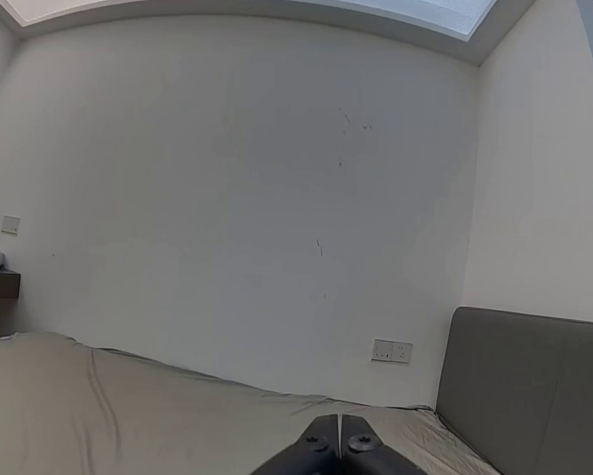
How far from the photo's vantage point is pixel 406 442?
92.7 centimetres

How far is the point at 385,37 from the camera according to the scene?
5.163 feet

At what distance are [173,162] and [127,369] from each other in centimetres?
93.6

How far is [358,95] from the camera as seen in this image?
1516 mm

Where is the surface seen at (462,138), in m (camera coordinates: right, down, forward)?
(0.816, -0.519, 1.470)

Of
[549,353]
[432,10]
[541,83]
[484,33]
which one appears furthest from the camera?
[432,10]

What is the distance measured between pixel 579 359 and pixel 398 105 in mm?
1369

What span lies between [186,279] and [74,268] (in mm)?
639

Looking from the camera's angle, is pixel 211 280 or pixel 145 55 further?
pixel 145 55

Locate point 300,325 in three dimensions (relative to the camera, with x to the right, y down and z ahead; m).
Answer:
(0.012, 0.371, 1.366)

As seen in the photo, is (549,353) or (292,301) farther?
(292,301)

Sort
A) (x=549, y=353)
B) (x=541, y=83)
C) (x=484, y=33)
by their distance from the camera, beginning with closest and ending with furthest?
(x=549, y=353) → (x=541, y=83) → (x=484, y=33)

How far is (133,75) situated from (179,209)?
34.43 inches

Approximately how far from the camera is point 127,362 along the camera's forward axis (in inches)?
50.03

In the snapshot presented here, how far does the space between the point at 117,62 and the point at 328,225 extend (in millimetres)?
1559

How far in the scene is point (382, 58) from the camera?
1.550 metres

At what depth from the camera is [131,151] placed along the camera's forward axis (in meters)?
1.508

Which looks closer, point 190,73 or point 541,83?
point 541,83

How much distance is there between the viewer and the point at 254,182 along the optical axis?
57.56 inches

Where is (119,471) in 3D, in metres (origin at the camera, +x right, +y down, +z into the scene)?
(-0.419, 0.493, 0.543)

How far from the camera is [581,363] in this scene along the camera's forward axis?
50.2 centimetres

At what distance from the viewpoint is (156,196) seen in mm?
1469

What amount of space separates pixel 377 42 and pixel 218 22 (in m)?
0.893
